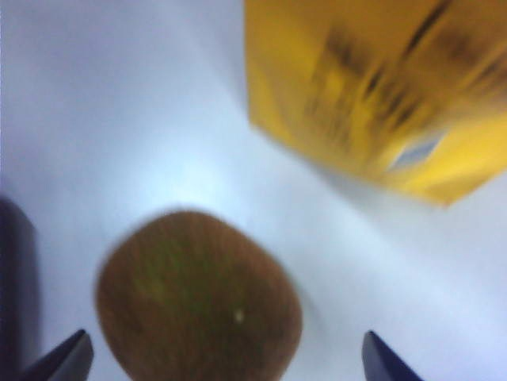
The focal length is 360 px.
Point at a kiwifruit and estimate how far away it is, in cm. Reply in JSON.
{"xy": [196, 305], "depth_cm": 10.8}
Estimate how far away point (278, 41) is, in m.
0.08
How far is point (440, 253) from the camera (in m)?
0.15
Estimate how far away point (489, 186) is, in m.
0.16
